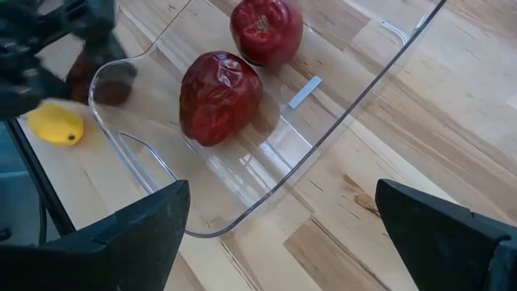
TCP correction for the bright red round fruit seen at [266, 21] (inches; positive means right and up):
(-0.3, 3.0)
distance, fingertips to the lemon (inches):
13.1
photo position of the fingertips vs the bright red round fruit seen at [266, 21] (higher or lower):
lower
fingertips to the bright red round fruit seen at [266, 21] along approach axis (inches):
5.8
